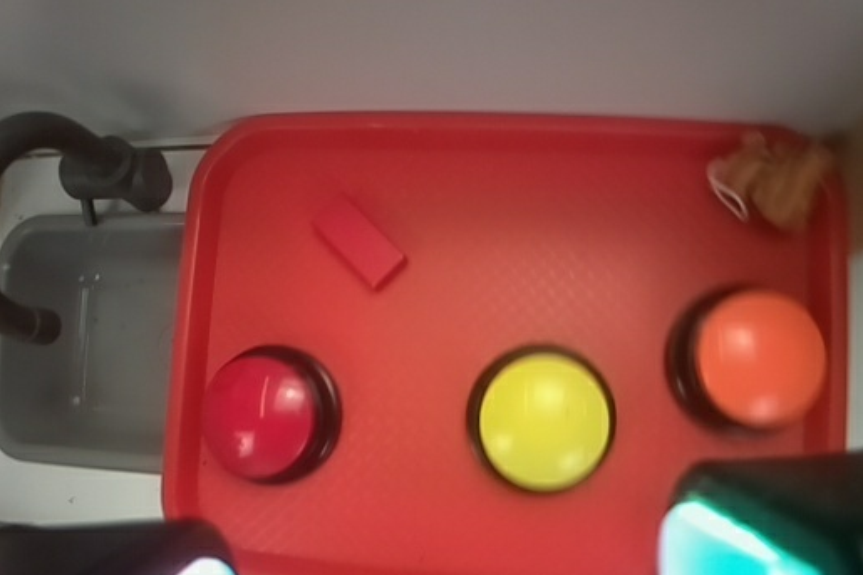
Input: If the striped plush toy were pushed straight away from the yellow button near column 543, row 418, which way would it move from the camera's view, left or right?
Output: Right
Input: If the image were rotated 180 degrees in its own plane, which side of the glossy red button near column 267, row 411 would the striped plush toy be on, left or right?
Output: Left
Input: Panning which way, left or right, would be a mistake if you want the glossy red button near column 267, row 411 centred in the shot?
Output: Right
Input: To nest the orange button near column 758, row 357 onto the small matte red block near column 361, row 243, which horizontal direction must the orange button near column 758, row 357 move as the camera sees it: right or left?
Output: Left
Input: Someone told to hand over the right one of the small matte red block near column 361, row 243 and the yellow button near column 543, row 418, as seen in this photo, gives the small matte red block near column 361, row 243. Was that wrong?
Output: Yes
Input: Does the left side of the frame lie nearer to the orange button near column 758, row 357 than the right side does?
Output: No
